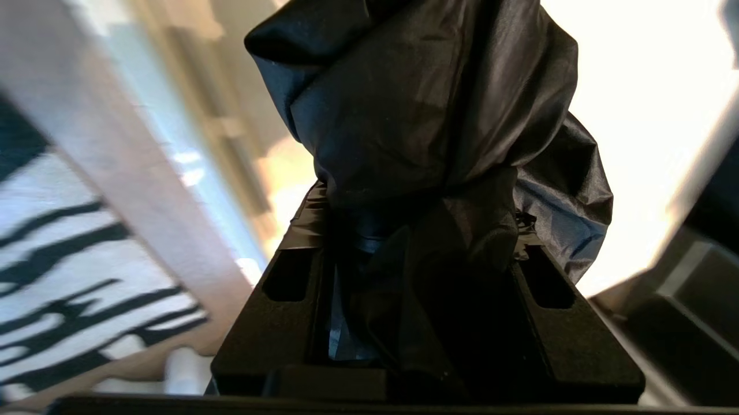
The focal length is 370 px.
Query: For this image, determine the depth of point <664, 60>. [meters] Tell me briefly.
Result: 0.285 meters, roughly.
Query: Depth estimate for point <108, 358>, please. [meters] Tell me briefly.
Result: Around 0.822 meters.
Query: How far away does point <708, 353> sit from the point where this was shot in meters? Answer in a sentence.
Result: It's about 0.669 meters away.
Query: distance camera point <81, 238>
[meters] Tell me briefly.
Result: Roughly 0.629 meters.
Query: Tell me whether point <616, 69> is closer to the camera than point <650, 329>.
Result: Yes
